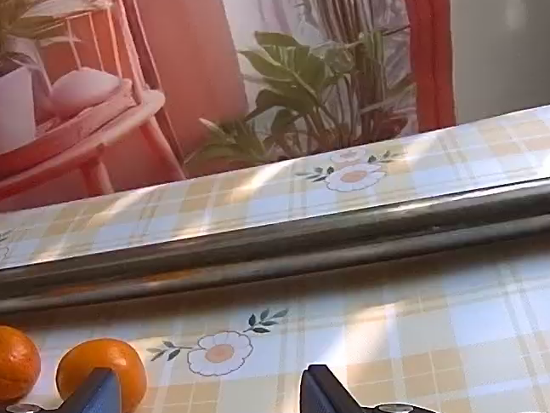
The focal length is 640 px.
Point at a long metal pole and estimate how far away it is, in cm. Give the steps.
Pixel: (429, 225)
Edge pixels: (280, 221), (290, 276)
Apparent span = √((290 - 280)² + (276 - 221)²) = 56 px
True span ≈ 2.7 cm
Distance = focal length × true span / apparent span = 640 × 2.7 / 56 = 30.9 cm
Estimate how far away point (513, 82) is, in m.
1.293
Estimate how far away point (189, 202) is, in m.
0.435
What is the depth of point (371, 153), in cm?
42.9
